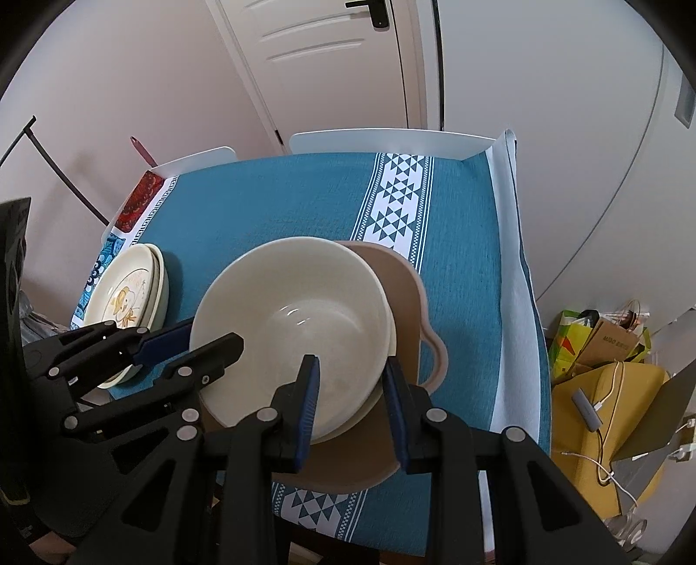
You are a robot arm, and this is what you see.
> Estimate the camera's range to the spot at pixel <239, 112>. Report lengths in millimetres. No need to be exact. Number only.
1079
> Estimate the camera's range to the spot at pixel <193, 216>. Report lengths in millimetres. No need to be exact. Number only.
357
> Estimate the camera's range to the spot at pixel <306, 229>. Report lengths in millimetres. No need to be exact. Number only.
297
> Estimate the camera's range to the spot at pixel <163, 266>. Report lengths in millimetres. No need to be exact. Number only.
272
